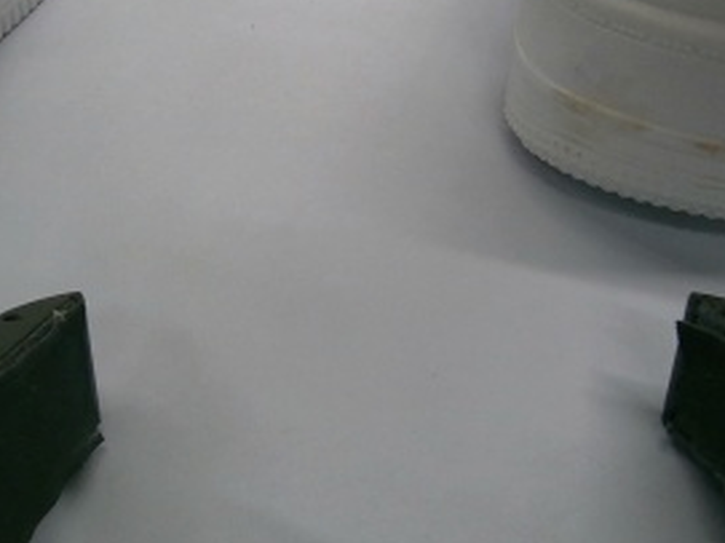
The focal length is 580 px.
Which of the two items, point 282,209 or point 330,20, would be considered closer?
point 282,209

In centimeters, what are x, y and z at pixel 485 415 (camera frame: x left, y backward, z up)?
(-2.1, -10.1, -2.5)

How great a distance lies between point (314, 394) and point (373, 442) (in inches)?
0.52

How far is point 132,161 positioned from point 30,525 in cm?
9.2

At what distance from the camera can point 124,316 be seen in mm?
109

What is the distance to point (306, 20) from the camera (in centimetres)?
18.1

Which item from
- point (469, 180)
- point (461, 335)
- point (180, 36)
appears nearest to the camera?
point (461, 335)

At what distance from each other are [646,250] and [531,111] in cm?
3.9

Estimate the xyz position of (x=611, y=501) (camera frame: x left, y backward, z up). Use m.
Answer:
(-0.039, -0.093, -0.036)

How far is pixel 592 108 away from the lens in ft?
0.388

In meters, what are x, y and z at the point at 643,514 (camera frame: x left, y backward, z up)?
(-0.043, -0.092, -0.038)

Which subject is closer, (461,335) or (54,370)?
(54,370)

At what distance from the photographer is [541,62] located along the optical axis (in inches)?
4.88

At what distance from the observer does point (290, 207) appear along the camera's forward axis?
13.0cm

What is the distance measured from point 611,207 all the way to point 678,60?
0.120 feet

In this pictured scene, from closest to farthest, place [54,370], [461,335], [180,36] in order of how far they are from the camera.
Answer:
1. [54,370]
2. [461,335]
3. [180,36]

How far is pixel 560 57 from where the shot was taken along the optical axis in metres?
0.120

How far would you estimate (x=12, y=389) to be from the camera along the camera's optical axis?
6.3cm

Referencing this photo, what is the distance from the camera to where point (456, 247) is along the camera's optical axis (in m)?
0.125

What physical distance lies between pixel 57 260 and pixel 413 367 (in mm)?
76

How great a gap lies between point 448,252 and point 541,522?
0.055m

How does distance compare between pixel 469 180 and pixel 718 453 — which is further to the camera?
pixel 469 180

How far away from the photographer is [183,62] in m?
0.164
